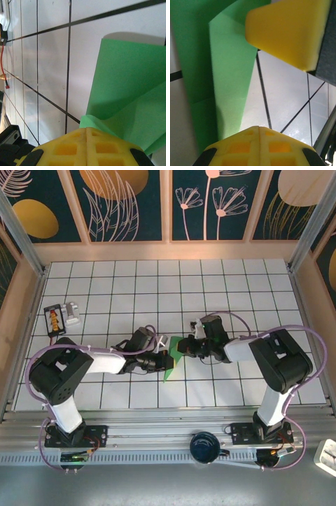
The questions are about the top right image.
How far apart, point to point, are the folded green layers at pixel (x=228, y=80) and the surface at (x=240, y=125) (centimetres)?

approx. 4.1 centimetres

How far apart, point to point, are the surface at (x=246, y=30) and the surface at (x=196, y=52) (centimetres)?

approx. 3.2 centimetres

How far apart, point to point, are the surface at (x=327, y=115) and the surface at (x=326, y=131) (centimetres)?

approx. 3.7 centimetres

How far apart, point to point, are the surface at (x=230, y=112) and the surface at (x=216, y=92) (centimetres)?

approx. 2.0 centimetres

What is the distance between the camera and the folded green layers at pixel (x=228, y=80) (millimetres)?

approx. 93 millimetres

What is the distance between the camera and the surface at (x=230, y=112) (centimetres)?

approx. 10.0 centimetres

